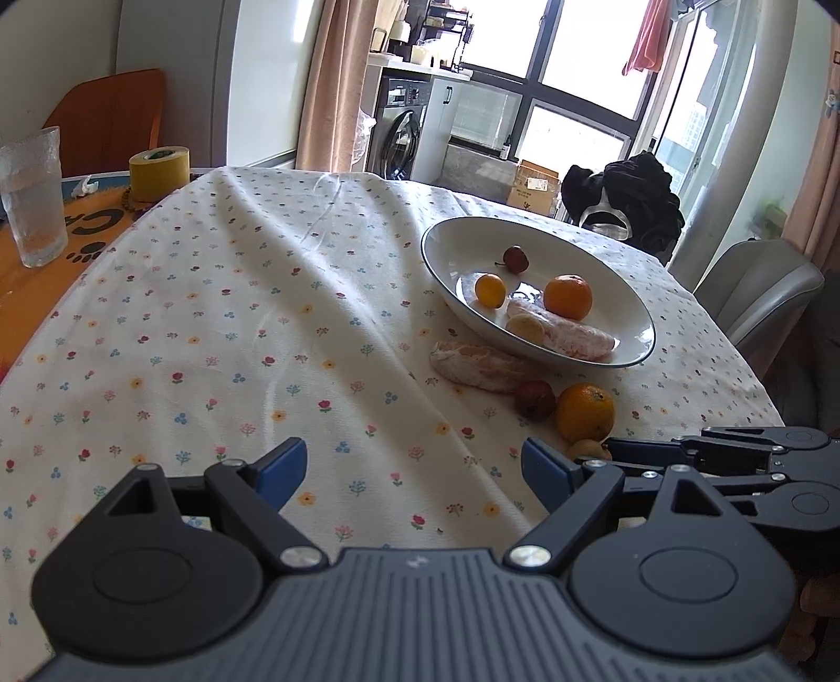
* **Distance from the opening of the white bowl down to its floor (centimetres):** 3.2
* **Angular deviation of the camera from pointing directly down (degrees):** 50
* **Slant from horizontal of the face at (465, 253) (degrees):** 38
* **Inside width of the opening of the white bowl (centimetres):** 19.4
